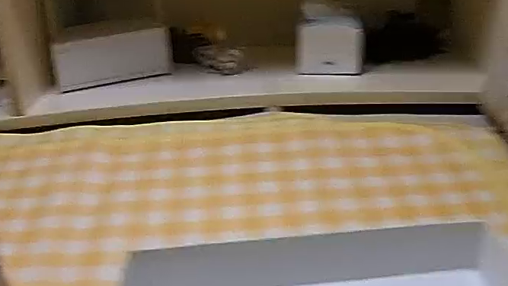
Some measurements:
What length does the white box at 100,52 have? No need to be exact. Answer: ~177 millimeters.
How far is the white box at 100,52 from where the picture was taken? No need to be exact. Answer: ~799 millimeters.
